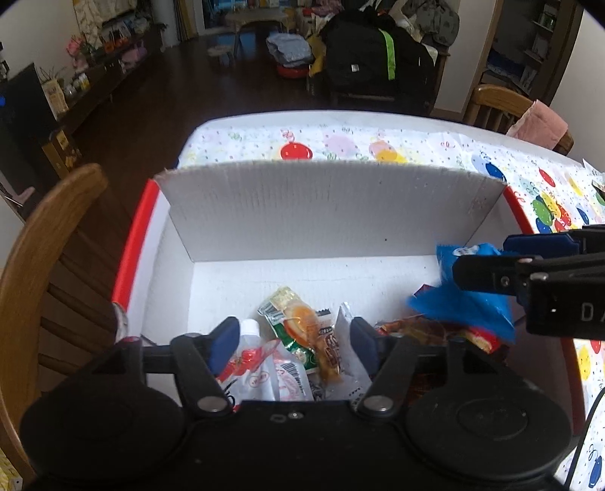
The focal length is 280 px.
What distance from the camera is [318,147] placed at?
352mm

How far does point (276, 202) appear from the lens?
0.656 ft

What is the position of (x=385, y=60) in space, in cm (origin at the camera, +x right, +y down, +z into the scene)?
(53.1, -118.8, 133.8)

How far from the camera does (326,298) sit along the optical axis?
0.239 metres

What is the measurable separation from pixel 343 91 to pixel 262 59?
1394mm

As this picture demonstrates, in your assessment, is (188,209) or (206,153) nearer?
(188,209)

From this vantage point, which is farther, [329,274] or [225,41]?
[225,41]

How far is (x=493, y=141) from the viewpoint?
0.405 m

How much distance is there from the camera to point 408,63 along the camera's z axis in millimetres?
1321

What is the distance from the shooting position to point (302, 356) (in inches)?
7.00

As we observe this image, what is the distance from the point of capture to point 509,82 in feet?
6.608

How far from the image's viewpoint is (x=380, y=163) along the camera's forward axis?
6.93 inches

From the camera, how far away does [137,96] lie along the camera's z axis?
6.543 ft

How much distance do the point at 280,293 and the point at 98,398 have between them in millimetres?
163

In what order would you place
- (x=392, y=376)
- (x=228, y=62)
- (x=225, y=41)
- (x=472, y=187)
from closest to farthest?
(x=392, y=376)
(x=472, y=187)
(x=228, y=62)
(x=225, y=41)

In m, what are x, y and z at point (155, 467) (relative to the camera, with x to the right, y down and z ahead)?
(-0.027, 0.041, 0.038)

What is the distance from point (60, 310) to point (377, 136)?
1.766 feet

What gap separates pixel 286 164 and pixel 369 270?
0.129 meters

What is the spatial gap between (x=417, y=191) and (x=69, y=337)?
471 mm

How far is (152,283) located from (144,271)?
1.6 cm

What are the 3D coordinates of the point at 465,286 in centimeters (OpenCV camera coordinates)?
(8.6, 1.5, 12.6)

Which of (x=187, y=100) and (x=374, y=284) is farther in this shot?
(x=187, y=100)

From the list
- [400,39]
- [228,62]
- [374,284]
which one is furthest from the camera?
[228,62]
